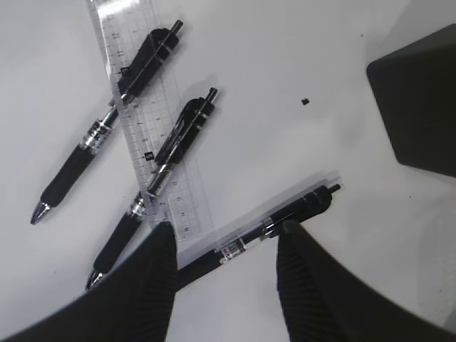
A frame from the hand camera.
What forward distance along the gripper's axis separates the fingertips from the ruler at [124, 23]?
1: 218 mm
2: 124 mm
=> 2
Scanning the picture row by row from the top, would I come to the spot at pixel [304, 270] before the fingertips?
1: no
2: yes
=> 1
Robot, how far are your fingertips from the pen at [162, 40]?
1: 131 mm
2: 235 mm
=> 1
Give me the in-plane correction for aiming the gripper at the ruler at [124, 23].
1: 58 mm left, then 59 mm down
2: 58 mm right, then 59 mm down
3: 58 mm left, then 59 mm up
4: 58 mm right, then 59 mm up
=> 3
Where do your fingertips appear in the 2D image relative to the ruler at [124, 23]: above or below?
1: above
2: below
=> 2
